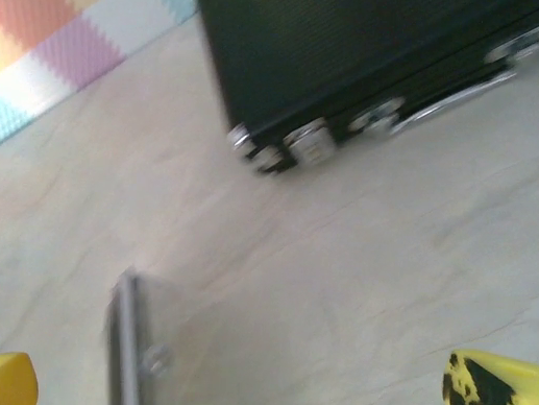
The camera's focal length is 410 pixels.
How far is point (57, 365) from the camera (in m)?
0.40
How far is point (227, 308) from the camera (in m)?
0.33
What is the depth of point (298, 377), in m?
0.28
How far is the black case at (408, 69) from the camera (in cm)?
29.8
